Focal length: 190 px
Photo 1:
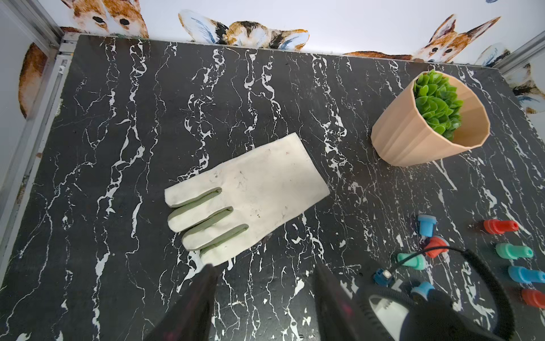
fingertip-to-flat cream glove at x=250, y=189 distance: 8.9 inches
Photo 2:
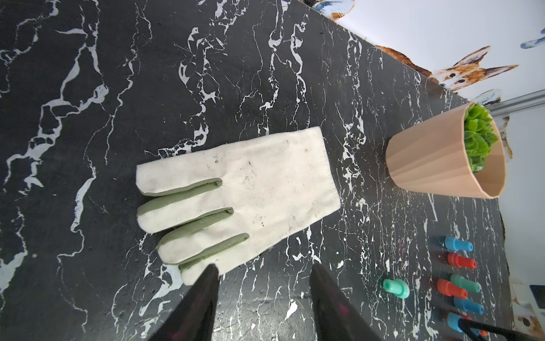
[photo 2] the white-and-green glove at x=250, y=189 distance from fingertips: 5.9 inches
